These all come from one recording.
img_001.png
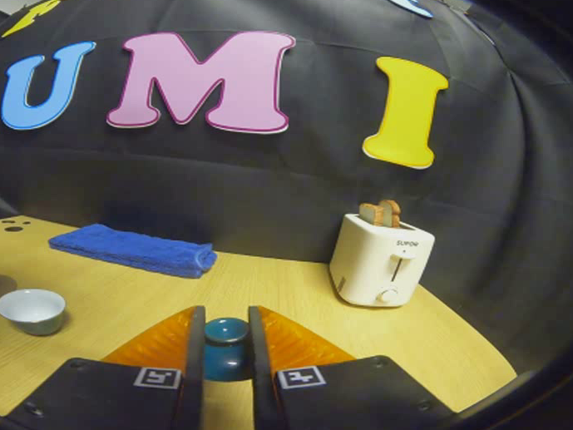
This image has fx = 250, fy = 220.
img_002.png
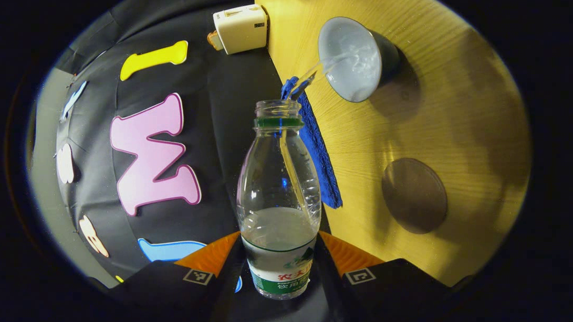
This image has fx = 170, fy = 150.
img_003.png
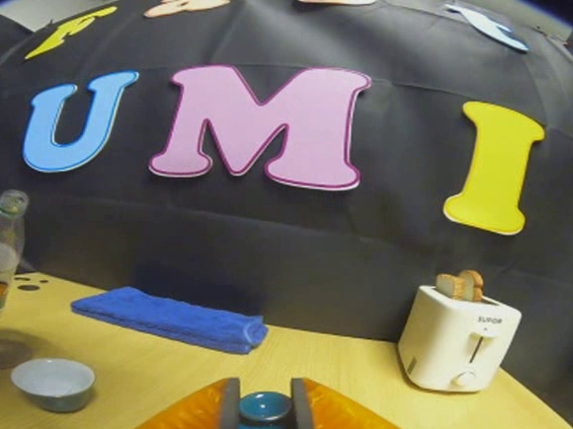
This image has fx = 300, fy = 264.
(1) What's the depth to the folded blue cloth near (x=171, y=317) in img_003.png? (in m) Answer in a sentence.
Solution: The z-distance from the camera to the folded blue cloth near (x=171, y=317) in img_003.png is 0.439 m.
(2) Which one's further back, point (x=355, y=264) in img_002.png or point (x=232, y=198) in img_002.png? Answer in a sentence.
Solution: Between point (x=355, y=264) in img_002.png and point (x=232, y=198) in img_002.png, the one lying at greater depth is point (x=232, y=198) in img_002.png.
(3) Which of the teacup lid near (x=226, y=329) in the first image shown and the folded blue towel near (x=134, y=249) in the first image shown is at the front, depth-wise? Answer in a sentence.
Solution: Comparing the teacup lid near (x=226, y=329) in the first image shown with the folded blue towel near (x=134, y=249) in the first image shown, the nearer to the camera is the teacup lid.
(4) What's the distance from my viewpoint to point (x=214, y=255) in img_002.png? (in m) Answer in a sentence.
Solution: Along the camera's viewing axis, point (x=214, y=255) in img_002.png is 0.092 m out.
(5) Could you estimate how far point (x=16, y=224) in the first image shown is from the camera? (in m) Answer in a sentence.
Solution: The range from the camera to point (x=16, y=224) in the first image shown is 0.375 m.
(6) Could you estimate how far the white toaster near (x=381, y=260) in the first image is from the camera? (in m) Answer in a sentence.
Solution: The depth of the white toaster near (x=381, y=260) in the first image is 0.353 m.
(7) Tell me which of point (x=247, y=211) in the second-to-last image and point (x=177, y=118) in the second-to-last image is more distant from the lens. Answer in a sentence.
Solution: Of the pair point (x=247, y=211) in the second-to-last image and point (x=177, y=118) in the second-to-last image, the one farther out is point (x=177, y=118) in the second-to-last image.
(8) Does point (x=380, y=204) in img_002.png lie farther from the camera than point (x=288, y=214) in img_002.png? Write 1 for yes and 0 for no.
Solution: 1
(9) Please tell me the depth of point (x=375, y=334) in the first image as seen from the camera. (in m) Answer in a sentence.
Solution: Point (x=375, y=334) in the first image has a depth from the camera of 0.297 m.
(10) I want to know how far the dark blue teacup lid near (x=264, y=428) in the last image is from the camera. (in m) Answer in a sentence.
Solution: The scene depth at the dark blue teacup lid near (x=264, y=428) in the last image is 0.089 m.
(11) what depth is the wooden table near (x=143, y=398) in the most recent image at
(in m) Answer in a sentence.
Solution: The camera sees the wooden table near (x=143, y=398) in the most recent image at a depth of 0.217 m.
